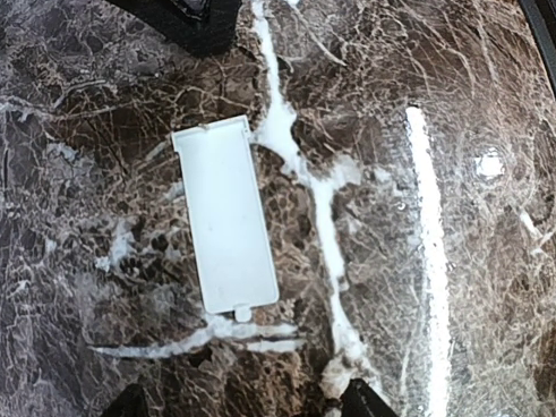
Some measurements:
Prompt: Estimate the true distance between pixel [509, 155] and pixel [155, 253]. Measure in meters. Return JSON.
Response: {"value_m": 0.127}

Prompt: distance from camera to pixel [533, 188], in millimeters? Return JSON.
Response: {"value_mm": 119}

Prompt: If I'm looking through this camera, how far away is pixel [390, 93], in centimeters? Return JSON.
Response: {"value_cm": 12.8}

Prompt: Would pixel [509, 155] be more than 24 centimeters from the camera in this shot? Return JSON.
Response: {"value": false}

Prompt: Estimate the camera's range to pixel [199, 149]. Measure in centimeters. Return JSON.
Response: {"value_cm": 13.0}

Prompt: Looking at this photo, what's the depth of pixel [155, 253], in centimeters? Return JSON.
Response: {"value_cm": 12.5}

